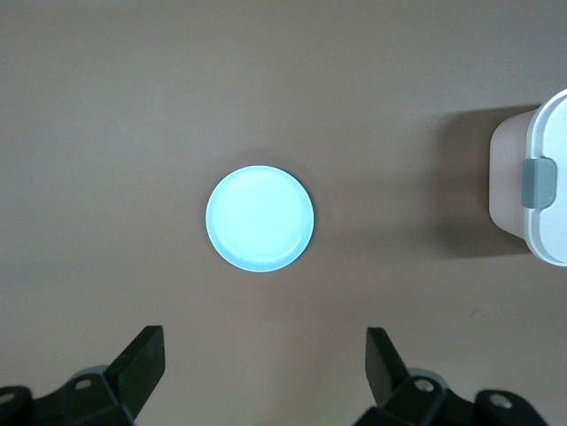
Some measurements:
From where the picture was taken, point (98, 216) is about 0.610 m away.
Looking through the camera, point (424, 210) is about 0.606 m away.
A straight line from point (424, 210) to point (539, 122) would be 0.217 m long.
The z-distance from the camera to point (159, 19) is 0.554 m.
